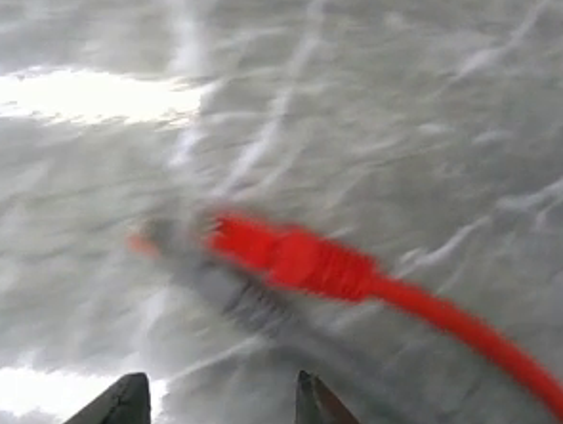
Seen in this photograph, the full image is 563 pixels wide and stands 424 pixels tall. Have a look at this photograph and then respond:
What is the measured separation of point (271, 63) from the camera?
0.577ft

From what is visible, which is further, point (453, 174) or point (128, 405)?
point (453, 174)

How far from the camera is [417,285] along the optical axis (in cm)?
17.9

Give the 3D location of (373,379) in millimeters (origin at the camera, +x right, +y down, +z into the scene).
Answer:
(22, 41, 181)

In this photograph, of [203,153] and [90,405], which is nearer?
[90,405]

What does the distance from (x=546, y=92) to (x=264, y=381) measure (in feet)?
0.305

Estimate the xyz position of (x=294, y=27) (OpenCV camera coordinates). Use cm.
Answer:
(0.3, -4.1, 17.5)

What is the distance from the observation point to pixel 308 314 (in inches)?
7.09

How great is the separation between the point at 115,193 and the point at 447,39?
3.29 inches

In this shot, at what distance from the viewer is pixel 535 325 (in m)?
0.179

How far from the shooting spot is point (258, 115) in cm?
17.7

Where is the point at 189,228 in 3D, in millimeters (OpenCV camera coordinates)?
(-22, 4, 179)

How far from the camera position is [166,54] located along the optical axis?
0.176 m

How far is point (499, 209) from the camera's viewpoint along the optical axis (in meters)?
0.177

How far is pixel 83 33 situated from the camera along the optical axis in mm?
176

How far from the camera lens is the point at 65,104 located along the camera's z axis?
6.99 inches

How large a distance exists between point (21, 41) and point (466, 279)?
0.118m

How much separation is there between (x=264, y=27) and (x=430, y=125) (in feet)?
0.143

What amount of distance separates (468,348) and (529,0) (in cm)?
7.9

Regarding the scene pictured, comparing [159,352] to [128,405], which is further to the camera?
[159,352]

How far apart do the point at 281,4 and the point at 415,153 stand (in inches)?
1.77
